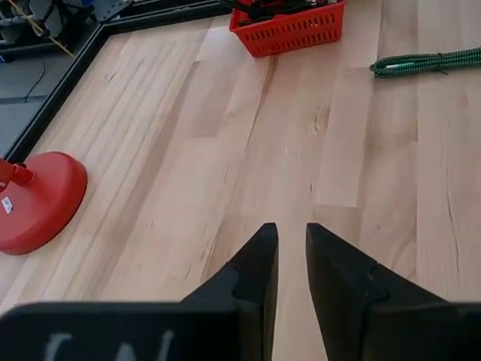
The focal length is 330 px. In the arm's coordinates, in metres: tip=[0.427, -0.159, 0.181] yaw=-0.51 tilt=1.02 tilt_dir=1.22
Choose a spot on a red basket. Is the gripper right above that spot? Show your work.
Red basket: pixel (309, 28)
Going straight down, the gripper lands at: (338, 346)
Offset right in the image ≈ 0.017 m, after correcting for the viewing angle (in raw pixels, the point is left of the landing spot)
Offset up in the image ≈ 0.360 m
Image right, in the arm's axes = (cos(yaw), sin(yaw)) = (cos(-0.51), sin(-0.51)) = (0.873, -0.488)
Image up, in the arm's axes = (-sin(yaw), cos(yaw)) = (0.488, 0.873)
Move = offset right × image right + offset up × image up = 0.017 × (0.873, -0.488) + 0.360 × (0.488, 0.873) = (0.191, 0.306) m
New position = tip + move = (0.427, -0.159) + (0.191, 0.306) = (0.618, 0.147) m
Distance to move = √(0.191² + 0.306²) = 0.361 m
Lined up (within 0.02 m)? 0.361 ≥ 0.02, so no
